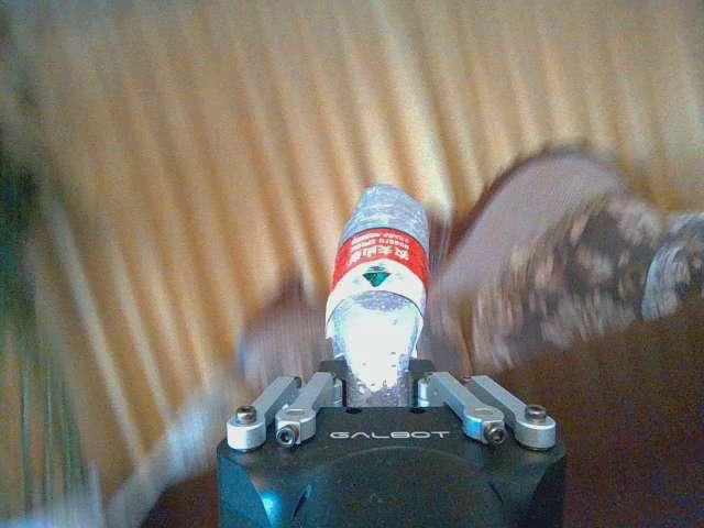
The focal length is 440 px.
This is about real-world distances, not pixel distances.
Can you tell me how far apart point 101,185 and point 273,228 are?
0.71 m

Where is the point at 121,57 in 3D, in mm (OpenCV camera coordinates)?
(-918, -835, 1698)

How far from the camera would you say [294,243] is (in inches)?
71.39

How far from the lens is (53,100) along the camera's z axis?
1703 mm

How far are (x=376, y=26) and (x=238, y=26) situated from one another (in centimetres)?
54.1

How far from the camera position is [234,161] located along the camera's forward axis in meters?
1.77

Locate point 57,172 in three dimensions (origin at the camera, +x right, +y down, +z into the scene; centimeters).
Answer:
(-118.5, -38.9, 172.0)

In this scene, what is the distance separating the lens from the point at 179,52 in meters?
1.70

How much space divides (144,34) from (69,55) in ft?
1.00

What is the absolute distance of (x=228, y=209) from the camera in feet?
5.88

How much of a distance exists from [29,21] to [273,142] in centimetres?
101.0

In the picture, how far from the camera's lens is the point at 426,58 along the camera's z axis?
166.0 cm

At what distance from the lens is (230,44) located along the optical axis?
5.559ft

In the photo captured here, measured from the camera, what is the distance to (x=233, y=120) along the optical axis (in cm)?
173.6
